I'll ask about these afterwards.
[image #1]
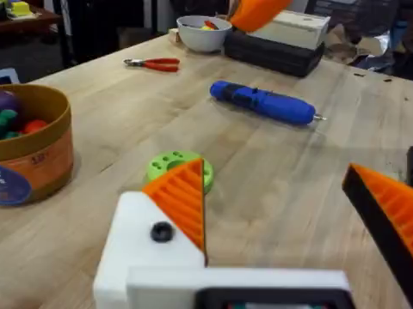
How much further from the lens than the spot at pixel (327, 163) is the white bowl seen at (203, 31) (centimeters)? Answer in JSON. {"result_cm": 31.0}
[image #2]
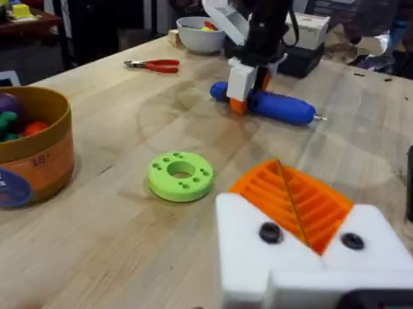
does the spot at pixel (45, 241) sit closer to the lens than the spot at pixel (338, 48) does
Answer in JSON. {"result": true}
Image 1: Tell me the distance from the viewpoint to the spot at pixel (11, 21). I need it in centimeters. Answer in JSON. {"result_cm": 133.8}
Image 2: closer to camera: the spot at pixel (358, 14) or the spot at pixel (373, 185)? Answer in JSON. {"result": "spot at pixel (373, 185)"}
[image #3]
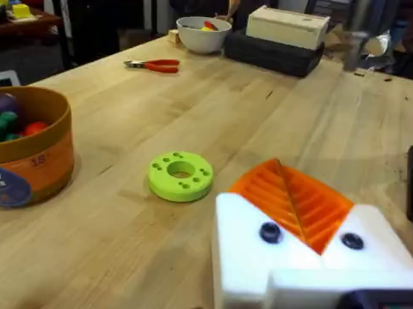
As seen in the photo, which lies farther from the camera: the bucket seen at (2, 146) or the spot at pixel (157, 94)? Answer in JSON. {"result": "spot at pixel (157, 94)"}
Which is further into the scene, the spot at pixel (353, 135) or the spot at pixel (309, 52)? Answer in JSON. {"result": "spot at pixel (309, 52)"}
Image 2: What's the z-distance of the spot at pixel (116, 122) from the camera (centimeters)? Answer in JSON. {"result_cm": 54.6}
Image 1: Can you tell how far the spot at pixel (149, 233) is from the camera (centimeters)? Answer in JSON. {"result_cm": 13.2}
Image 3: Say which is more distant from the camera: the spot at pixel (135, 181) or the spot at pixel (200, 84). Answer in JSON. {"result": "spot at pixel (200, 84)"}
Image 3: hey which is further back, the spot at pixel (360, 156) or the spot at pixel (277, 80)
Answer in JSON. {"result": "spot at pixel (277, 80)"}
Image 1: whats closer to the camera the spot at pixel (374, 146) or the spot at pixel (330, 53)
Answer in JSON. {"result": "spot at pixel (374, 146)"}
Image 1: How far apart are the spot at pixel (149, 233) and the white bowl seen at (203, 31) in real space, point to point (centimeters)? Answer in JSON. {"result_cm": 76.0}
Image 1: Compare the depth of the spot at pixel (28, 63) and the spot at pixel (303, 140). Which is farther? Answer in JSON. {"result": "spot at pixel (28, 63)"}
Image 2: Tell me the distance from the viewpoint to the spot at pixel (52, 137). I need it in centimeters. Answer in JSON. {"result_cm": 34.5}
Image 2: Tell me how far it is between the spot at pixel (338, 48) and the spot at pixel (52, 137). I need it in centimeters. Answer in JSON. {"result_cm": 99.3}
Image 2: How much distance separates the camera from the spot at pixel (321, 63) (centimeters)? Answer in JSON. {"result_cm": 89.9}
